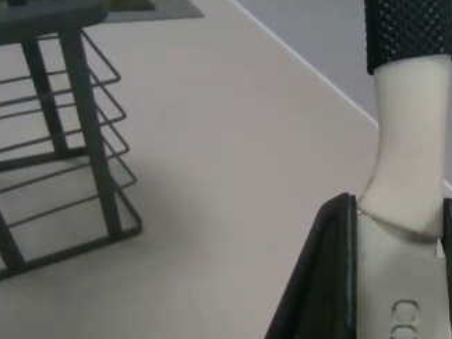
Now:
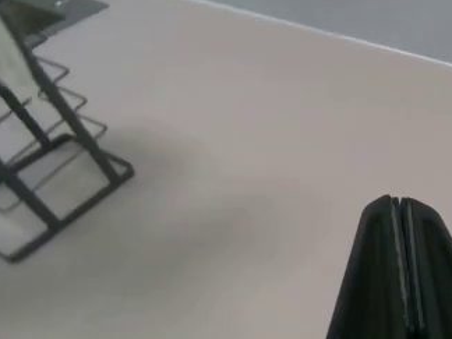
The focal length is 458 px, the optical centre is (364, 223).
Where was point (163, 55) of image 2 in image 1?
[233, 96]
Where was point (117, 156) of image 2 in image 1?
[131, 199]
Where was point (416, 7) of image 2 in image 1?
out of view
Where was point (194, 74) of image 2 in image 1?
[256, 133]
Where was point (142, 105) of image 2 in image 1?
[187, 144]
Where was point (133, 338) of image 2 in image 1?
out of view
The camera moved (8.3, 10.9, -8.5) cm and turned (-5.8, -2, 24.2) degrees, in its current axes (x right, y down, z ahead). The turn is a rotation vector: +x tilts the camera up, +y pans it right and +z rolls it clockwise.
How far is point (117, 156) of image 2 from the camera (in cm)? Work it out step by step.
Same point in image 1: (131, 199)
Lens distortion: small
With the camera's turn undone = (131, 199) rotated by (5.8, 2, -24.2) degrees = (151, 247)
Shift in y = 247 − 156 = 91 px
Pixels from centre = 247 − 223 = 24 px
Depth = (focal length × move down − pixels from centre × move ahead) / shift = (458 × 10.9 − 24 × (-8.5)) / 91 = (4992.2 − (-204)) / 91 = 5196.2 / 91 = 57.1 cm
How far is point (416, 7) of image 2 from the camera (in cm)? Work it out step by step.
Same point in image 1: out of view, so can't triangulate
Estimated depth ≈ 62.2 cm
